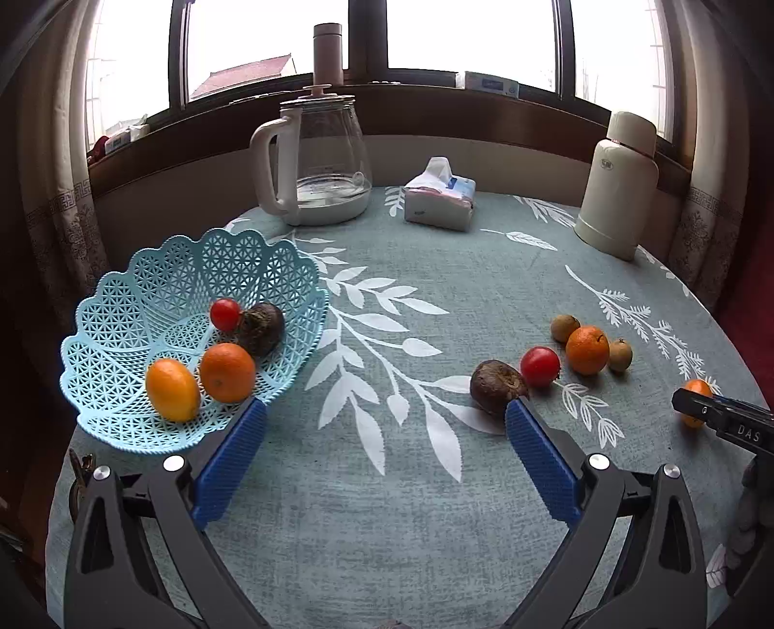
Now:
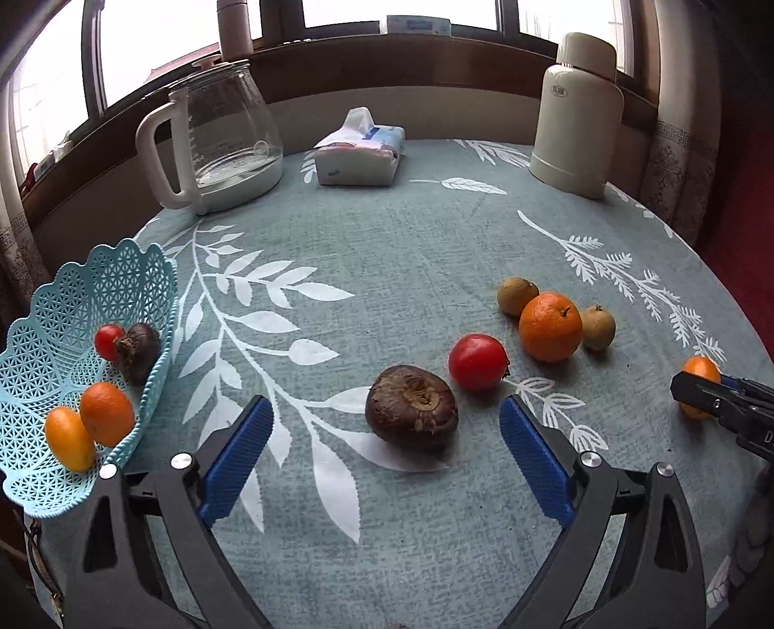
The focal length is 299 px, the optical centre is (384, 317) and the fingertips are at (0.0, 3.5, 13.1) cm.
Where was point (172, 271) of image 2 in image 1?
[310, 266]
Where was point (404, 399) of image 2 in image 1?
[499, 379]
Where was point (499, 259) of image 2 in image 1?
[551, 301]
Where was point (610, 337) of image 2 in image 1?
[628, 363]
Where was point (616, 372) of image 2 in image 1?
[631, 388]
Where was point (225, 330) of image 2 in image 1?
[342, 323]
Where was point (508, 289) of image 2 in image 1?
[559, 322]
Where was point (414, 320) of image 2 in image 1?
[494, 336]
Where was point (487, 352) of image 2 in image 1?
[548, 359]
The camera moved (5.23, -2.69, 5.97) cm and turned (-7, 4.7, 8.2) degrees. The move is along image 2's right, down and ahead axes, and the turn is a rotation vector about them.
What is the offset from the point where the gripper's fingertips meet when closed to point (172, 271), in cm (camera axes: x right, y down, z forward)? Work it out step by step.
Match in image 1: (310, 266)
Lens distortion: too large to triangulate
Depth ≈ 14.6 cm
Right of the camera ≈ -12.8 cm
Down from the camera ≈ -2.8 cm
Offset = (right, down, depth) - fingertips = (-12.8, -2.8, 14.6) - (0.0, 3.5, 13.1) = (-12.8, -6.3, 1.5) cm
Is that point where the fingertips would close? no
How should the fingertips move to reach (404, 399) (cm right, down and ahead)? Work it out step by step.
Match in image 1: (499, 379)
Lens distortion: small
Without the rotation = (499, 379) rotated by (7, -4.7, -8.2) degrees = (475, 326)
Parallax in y = 326 - 399 = -73 px
Pixels from centre = 326 - 317 = 9 px
Depth = (focal length · move down - pixels from centre · move ahead) / parallax = (299 · (-2.69) - 9 · 5.97) / (-73) = (-804.31 - 53.73) / (-73) = -858.04 / (-73) = 11.8 cm
Right of the camera = (x - centre x) · depth / focal length = (404 - 384) · 11.8 / 299 = 0.8 cm
Down from the camera = (y - centre y) · depth / focal length = (399 - 317) · 11.8 / 299 = 3.2 cm
Offset = (right, down, depth) - fingertips = (0.8, 3.2, 11.8) - (0.0, 3.5, 13.1) = (0.8, -0.3, -1.3) cm
Is that point where the fingertips would close? yes
